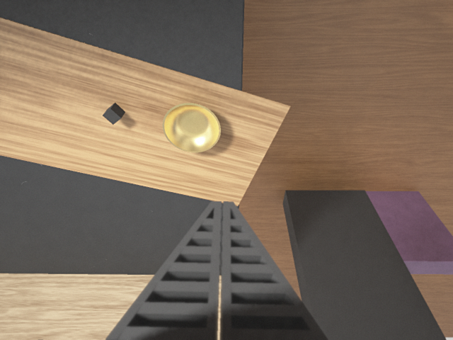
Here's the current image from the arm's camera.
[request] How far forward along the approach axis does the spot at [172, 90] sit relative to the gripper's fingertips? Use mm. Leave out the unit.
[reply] 289
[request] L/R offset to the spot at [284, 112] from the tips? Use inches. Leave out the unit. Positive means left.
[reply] -3.7
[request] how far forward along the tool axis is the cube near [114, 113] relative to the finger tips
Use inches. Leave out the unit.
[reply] 10.6
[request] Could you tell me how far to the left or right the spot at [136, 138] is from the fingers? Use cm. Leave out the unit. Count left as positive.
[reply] 15.9
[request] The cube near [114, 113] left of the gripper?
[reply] yes
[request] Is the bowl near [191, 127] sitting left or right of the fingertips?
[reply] left
